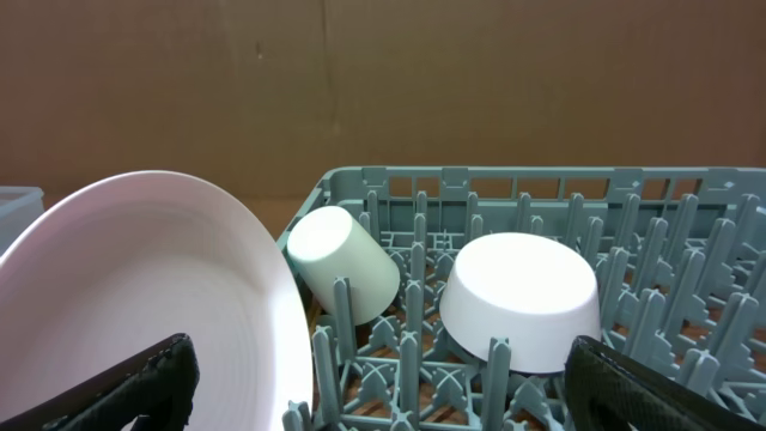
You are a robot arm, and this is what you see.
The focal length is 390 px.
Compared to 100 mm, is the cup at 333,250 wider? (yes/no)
no

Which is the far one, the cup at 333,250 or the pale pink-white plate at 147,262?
Given the cup at 333,250 and the pale pink-white plate at 147,262, the farther one from the lens is the cup.

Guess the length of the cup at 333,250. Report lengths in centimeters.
The maximum extent of the cup at 333,250 is roughly 10.2 cm.

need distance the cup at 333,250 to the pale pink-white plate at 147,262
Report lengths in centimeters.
The straight-line distance between the cup at 333,250 and the pale pink-white plate at 147,262 is 12.7 cm.

